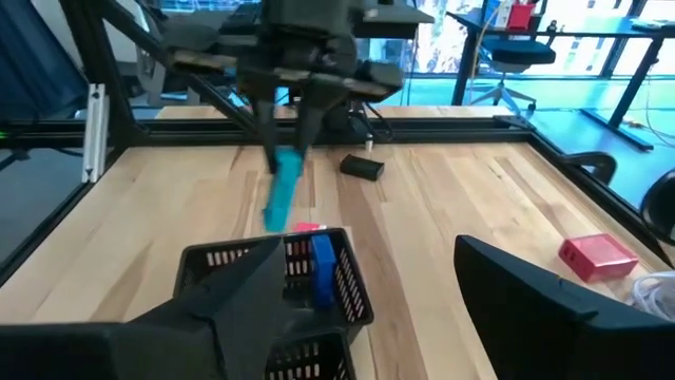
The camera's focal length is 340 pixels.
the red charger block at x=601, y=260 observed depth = 0.357m.
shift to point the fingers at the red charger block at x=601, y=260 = Right 0.260m and down 0.139m.
